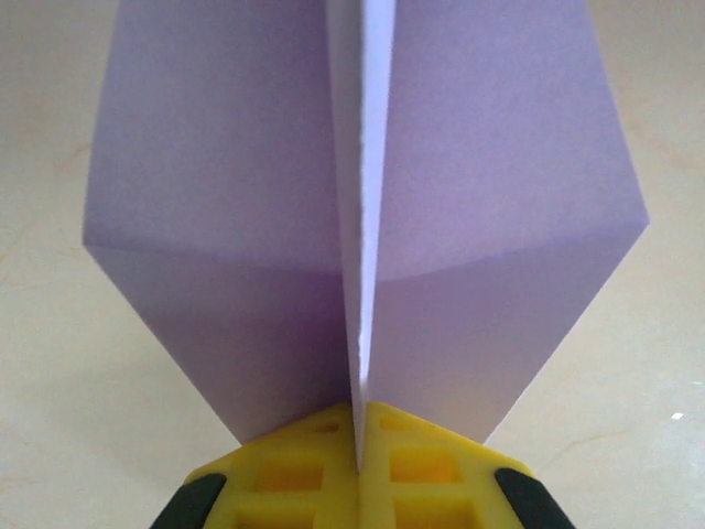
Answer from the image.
The estimated depth of point (23, 107) from the camera is 3.8in.
Point (407, 168) sits 3.2in from the camera.
The distance between the lens and point (28, 192) is 4.0in.
The distance from the camera to point (379, 308) is 3.4in.
The segment joining point (495, 323) and point (537, 206) has a length of 1.0in.
